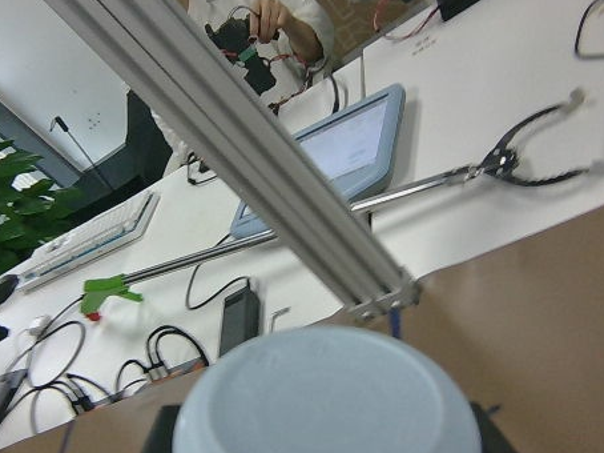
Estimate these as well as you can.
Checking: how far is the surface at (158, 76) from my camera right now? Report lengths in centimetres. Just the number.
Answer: 43.2
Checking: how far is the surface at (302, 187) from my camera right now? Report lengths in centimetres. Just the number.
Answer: 49.7
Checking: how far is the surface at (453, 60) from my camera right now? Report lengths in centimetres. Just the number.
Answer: 96.4
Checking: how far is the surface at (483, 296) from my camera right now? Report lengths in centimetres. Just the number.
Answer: 54.4
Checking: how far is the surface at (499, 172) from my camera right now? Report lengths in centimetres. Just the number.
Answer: 71.6
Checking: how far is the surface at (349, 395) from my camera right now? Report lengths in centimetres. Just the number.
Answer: 12.7
